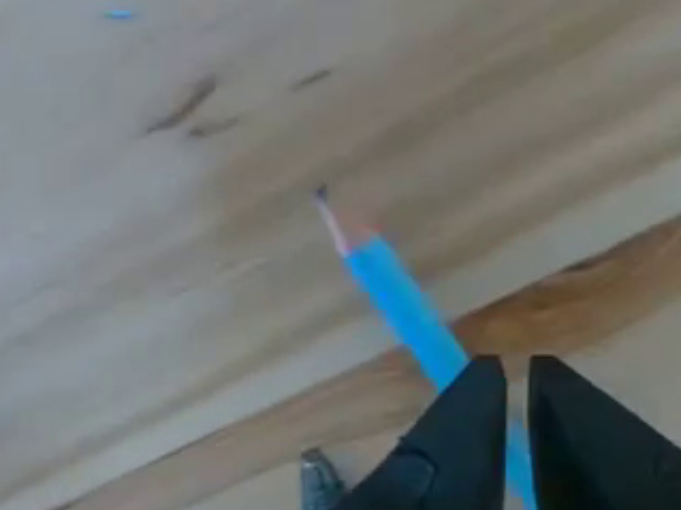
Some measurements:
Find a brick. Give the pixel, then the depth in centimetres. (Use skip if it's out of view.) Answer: skip
Give me the range from the camera to the blue pencil @ (402, 299). Give it in centimetres. (Use skip if it's out of view.) Answer: 11.3
